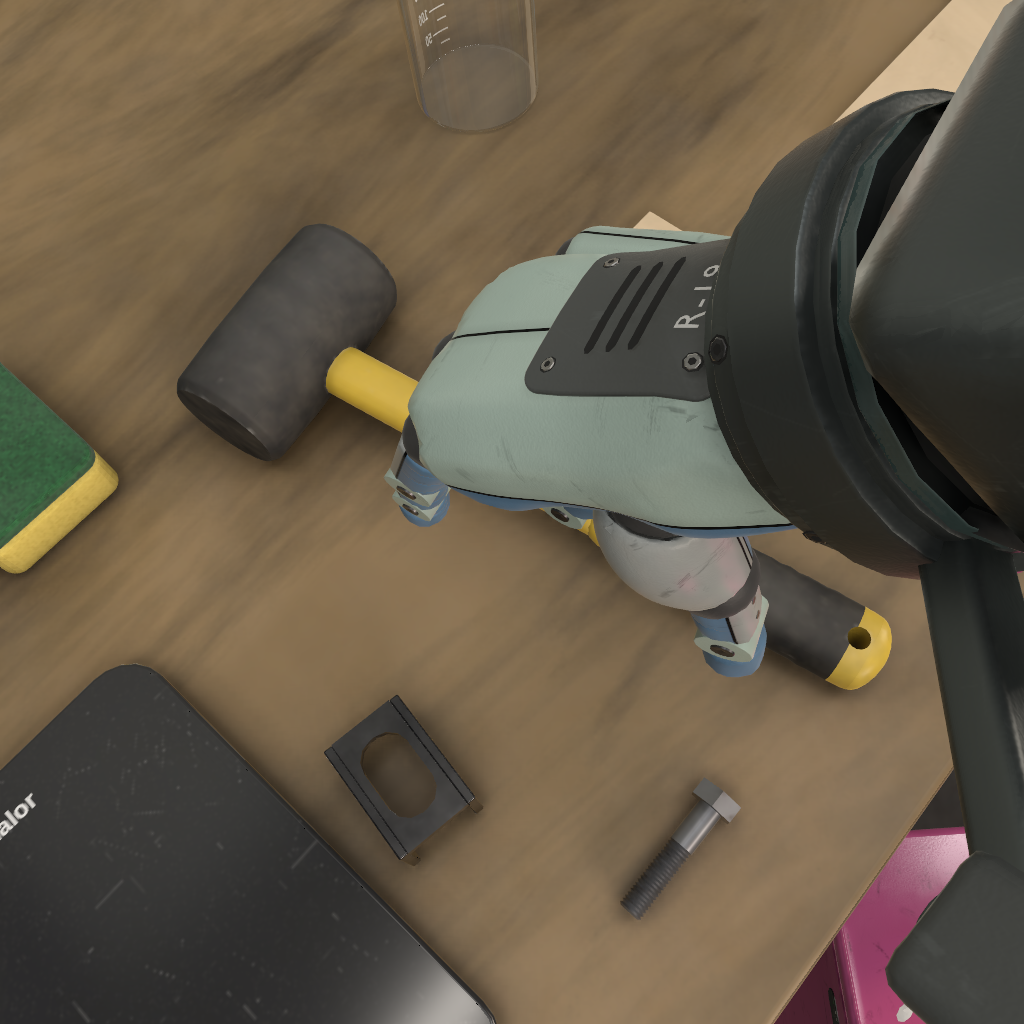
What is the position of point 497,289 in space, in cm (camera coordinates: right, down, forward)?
(-0.3, -4.5, 19.7)

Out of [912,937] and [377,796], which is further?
[377,796]

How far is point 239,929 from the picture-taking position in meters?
0.356

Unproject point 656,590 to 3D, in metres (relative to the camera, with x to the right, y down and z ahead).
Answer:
(0.027, 0.015, 0.182)

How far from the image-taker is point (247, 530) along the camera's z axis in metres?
0.443

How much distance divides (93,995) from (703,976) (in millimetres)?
220

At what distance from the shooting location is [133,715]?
39.3 cm

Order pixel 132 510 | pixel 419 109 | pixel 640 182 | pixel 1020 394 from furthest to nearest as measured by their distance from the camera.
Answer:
pixel 419 109
pixel 640 182
pixel 132 510
pixel 1020 394

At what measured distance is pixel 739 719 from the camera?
15.40 inches

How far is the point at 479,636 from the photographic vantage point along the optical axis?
41.4cm

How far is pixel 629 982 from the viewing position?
14.00 inches

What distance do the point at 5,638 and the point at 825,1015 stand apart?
0.572 meters

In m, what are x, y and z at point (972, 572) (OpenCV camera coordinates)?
(0.056, 0.007, 0.118)

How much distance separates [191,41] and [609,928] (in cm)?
53.4

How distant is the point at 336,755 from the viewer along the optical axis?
0.368 metres

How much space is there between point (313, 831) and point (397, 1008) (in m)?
0.069

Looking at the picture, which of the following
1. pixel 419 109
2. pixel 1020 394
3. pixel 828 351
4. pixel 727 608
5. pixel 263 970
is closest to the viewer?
pixel 1020 394

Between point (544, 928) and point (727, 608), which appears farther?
point (544, 928)

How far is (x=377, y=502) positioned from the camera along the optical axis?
0.443 meters

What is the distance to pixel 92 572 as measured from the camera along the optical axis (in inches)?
17.32

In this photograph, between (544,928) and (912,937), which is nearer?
(912,937)

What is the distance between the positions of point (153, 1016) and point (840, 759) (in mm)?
271

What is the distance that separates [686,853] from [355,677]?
15.1cm
